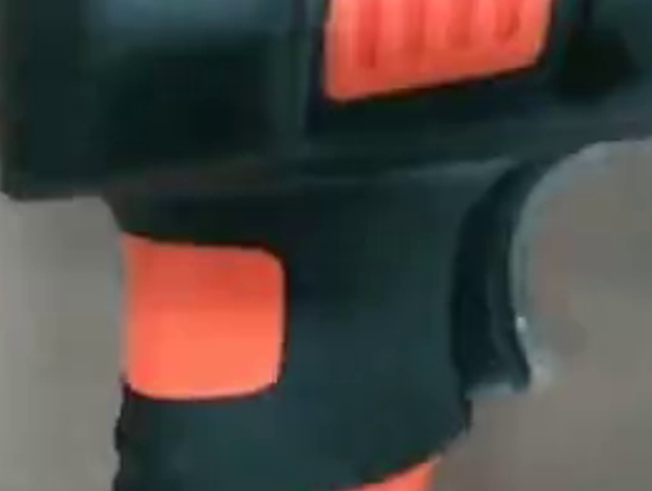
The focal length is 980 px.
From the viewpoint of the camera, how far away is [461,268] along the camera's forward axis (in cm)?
11.9

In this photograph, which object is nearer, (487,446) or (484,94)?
(484,94)

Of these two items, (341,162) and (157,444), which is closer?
(341,162)

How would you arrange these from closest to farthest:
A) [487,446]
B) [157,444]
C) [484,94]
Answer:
1. [484,94]
2. [157,444]
3. [487,446]

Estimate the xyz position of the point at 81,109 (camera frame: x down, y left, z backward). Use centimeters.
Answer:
(-1.4, 2.6, -10.3)

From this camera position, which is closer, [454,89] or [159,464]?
[454,89]

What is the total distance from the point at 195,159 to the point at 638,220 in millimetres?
88

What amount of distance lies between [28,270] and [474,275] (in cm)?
7.8

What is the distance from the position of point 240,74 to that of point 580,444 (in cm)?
10.1

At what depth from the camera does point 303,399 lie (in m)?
0.118

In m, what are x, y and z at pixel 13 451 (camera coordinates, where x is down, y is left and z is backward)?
(0.036, 0.054, -0.166)

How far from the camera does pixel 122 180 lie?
0.347ft

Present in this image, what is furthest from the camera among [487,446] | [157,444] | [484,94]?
[487,446]

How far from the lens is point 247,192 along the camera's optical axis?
107 millimetres

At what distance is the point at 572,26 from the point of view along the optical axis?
9.2cm

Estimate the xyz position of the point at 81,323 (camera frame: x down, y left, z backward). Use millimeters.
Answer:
(13, 41, -162)

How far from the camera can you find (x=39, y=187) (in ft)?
0.359

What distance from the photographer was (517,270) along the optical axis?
162 mm

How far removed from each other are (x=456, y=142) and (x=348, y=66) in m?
0.013

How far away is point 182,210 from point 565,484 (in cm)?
9.4

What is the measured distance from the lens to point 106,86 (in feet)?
0.334

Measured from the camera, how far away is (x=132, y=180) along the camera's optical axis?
0.347 feet

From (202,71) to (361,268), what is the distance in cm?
3.0
